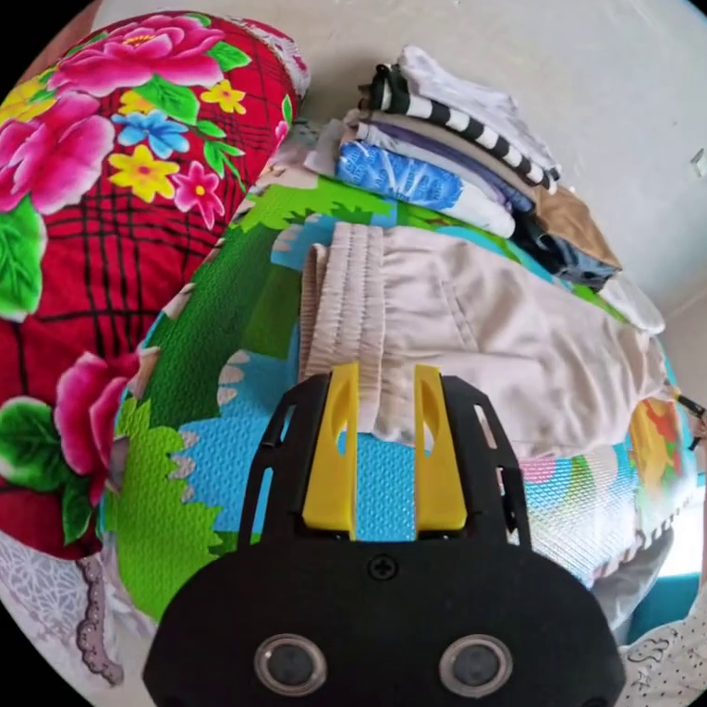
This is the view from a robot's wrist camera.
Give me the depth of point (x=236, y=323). 25.0cm.
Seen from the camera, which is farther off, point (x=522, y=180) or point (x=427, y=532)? Point (x=522, y=180).
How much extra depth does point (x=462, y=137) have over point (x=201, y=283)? 8.5cm.
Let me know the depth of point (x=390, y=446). 22.2cm.
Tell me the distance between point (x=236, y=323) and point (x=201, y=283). 7.1cm.
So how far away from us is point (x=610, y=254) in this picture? 47.6cm.
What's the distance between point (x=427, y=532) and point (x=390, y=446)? 16.9cm.
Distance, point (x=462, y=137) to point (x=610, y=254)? 56.4cm.
